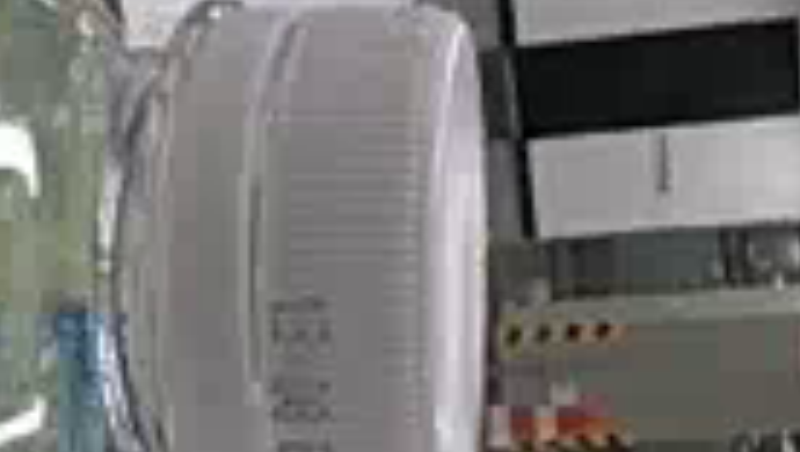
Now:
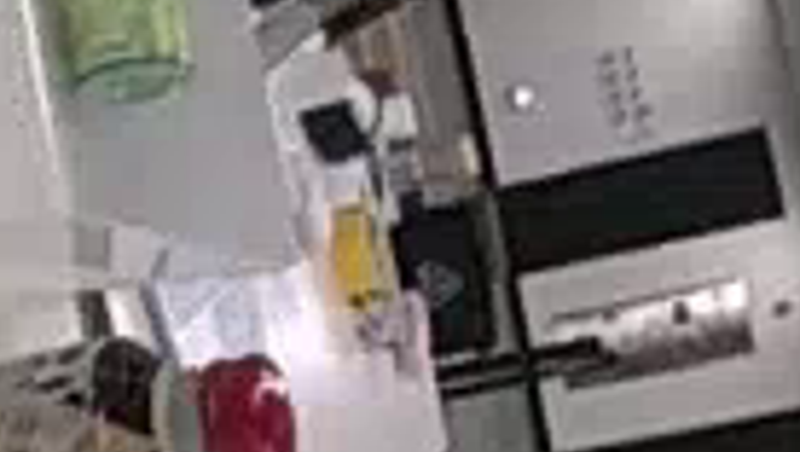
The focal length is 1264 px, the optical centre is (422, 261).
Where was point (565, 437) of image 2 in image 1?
[530, 28]
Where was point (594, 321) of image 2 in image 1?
out of view
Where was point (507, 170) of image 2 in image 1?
out of view
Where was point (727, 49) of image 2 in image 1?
out of view
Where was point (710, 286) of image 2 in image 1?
out of view
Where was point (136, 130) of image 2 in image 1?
out of view
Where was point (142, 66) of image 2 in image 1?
out of view
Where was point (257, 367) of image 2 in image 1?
out of view
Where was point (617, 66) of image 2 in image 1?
out of view
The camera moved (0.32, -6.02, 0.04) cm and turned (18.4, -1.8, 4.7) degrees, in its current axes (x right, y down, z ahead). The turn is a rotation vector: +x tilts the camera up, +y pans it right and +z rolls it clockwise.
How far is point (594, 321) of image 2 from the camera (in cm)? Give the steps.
Match in image 1: out of view, so can't triangulate
Estimated depth ≈ 848.9 cm
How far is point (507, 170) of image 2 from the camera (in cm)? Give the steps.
Match in image 1: out of view, so can't triangulate
Estimated depth ≈ 842.3 cm
